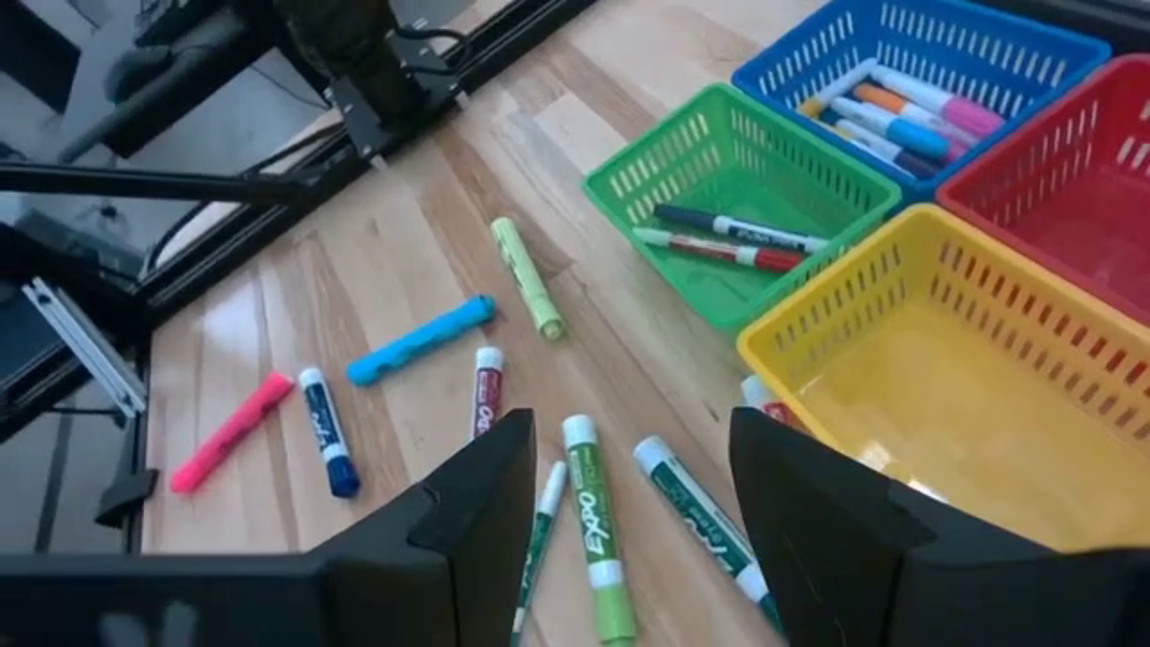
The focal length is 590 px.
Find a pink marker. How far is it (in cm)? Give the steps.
Pixel: (277, 385)
Opposite edges: (175, 491), (285, 377)
Apparent size = sqrt((285 - 175)^2 + (491 - 377)^2) = 158 px
Physical size: about 11.8 cm
Depth = focal length * physical size / apparent size = 590 * 11.8 / 158 = 44.1 cm
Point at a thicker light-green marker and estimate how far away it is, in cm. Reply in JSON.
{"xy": [608, 599], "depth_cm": 27.6}
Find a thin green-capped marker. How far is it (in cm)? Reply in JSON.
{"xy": [552, 491], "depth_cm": 32.4}
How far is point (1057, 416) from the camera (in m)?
0.250
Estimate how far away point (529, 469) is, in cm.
9.3
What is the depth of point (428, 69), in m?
0.587
